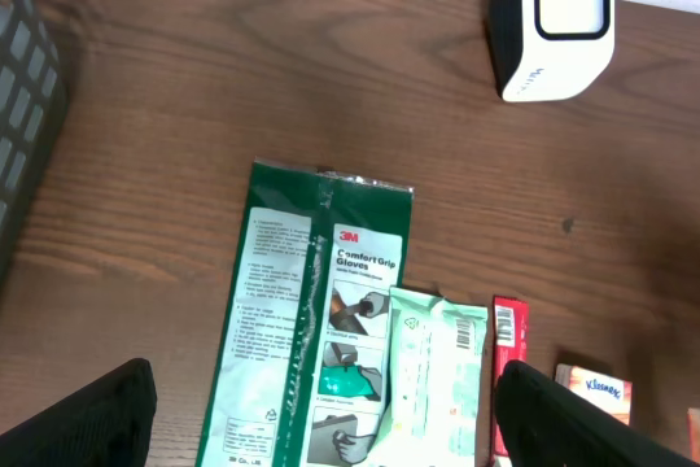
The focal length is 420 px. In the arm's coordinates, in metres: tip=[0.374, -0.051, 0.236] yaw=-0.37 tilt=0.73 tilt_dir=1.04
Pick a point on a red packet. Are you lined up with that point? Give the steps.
Red packet: at (510, 309)
Spot straight below the gripper: (274, 357)
Offset right in the image ≈ 0.197 m
Offset up in the image ≈ 0.040 m
Image right, in the arm's axes = (cos(yaw), sin(yaw)) = (cos(-0.37), sin(-0.37)) = (0.932, -0.362)
Image up, in the arm's axes = (-sin(yaw), cos(yaw)) = (0.362, 0.932)
Move = offset right × image right + offset up × image up = 0.197 × (0.932, -0.362) + 0.040 × (0.362, 0.932) = (0.198, -0.034) m
Goal = tip + move = (0.374, -0.051) + (0.198, -0.034) = (0.572, -0.085) m
Length of the move = √(0.198² + (-0.034)²) = 0.201 m
Lined up (within 0.02 m)? 0.201 ≥ 0.02, so no
